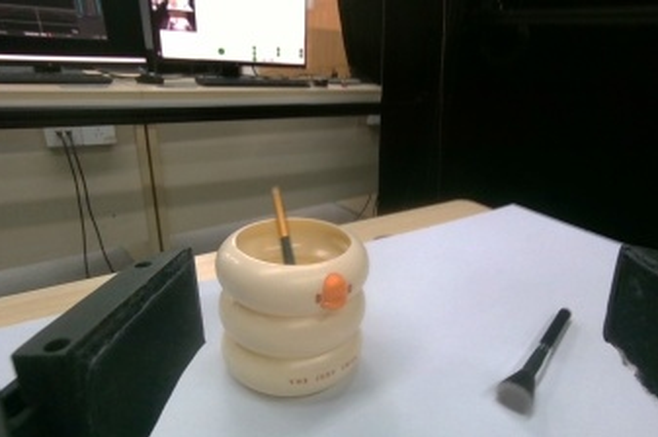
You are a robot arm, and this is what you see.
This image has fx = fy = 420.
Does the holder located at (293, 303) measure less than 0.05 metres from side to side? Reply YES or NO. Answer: NO
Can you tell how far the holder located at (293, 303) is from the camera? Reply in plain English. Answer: Relative to the camera, the holder located at (293, 303) sits at a depth of 25.1 centimetres.
